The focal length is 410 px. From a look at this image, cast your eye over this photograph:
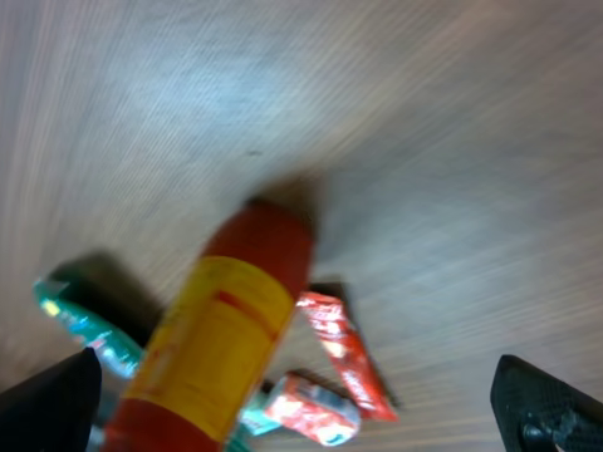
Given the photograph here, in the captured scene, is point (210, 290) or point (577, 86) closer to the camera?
point (577, 86)

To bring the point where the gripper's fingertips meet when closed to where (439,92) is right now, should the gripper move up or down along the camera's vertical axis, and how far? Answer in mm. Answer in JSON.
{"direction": "up", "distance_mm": 90}

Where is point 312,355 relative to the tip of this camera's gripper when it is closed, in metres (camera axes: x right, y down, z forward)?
(0.010, 0.070, 0.233)

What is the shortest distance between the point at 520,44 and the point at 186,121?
0.522 ft

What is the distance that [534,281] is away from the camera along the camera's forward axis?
0.212 meters

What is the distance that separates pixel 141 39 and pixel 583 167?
0.208 metres

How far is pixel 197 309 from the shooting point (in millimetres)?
185

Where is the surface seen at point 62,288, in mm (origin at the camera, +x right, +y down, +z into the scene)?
(-199, 52, 334)

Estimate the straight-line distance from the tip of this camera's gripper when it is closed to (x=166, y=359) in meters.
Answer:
0.097

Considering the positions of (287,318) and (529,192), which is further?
(287,318)

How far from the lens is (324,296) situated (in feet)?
0.880

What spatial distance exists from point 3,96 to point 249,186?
169mm

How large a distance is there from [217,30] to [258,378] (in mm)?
161

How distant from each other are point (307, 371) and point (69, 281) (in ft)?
0.788

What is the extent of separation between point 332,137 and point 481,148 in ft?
0.221

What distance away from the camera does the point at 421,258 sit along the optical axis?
22.7cm

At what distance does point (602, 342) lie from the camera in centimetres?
22.3

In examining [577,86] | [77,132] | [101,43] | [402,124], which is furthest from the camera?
[77,132]

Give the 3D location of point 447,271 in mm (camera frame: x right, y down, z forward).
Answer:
(81, 26, 228)

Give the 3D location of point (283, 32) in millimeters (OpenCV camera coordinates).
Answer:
(-8, -83, 173)

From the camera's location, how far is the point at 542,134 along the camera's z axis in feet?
0.545

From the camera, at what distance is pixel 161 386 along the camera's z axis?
0.164m

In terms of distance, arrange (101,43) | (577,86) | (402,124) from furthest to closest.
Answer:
(101,43) → (402,124) → (577,86)

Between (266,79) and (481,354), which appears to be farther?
(481,354)

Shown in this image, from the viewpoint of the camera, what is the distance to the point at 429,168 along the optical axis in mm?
192

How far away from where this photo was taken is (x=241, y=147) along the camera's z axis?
0.219 metres

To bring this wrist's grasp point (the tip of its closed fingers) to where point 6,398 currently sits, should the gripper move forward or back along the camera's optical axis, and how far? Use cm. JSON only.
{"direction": "back", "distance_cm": 2.6}
